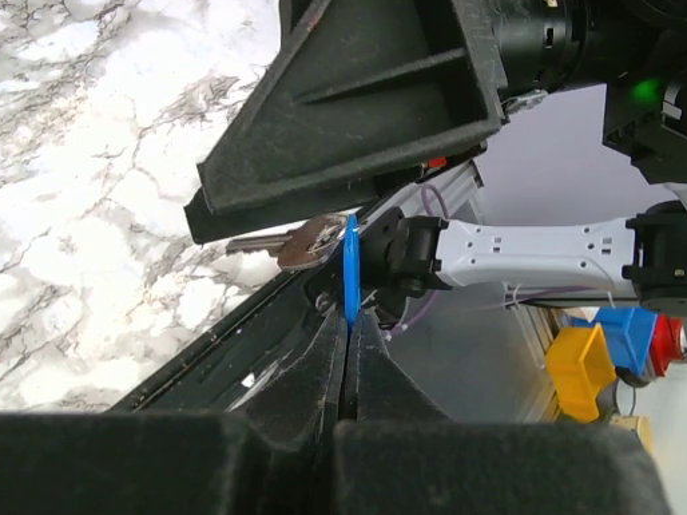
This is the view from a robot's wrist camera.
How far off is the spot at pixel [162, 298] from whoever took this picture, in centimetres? 51.7
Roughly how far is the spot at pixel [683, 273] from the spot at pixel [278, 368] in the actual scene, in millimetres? 414
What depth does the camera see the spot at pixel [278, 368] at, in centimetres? 59.7
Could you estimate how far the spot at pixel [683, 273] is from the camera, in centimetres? 41.0
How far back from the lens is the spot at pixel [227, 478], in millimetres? 38
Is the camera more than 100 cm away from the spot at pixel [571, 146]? nope
